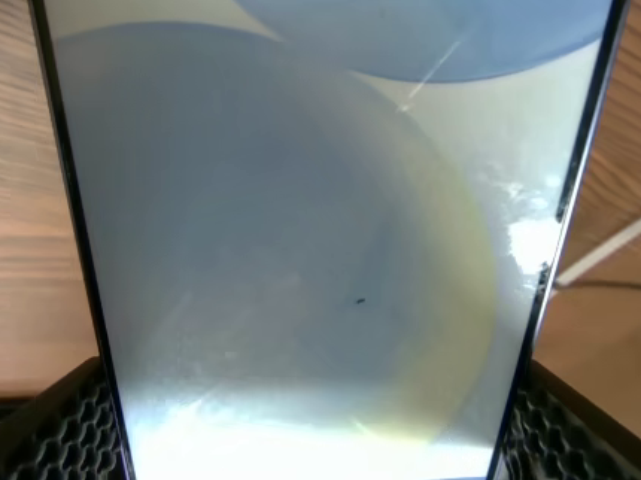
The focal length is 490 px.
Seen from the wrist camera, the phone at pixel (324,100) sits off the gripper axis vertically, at 57 mm up.
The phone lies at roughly 65 mm from the camera.
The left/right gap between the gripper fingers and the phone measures 5 mm right.
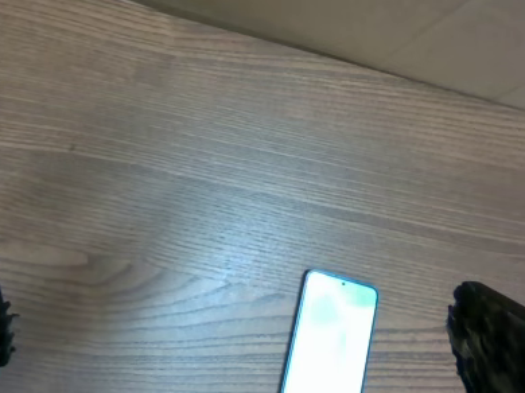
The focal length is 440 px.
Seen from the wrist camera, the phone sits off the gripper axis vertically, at 251 mm down.
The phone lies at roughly 411 mm from the camera.
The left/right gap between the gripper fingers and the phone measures 111 mm right.
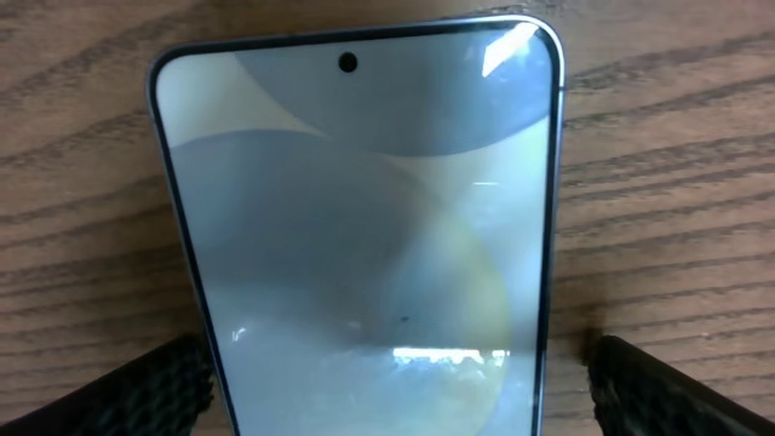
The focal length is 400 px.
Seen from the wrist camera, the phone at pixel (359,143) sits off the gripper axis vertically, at 52 mm up.
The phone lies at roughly 74 mm from the camera.
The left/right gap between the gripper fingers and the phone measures 5 mm left.
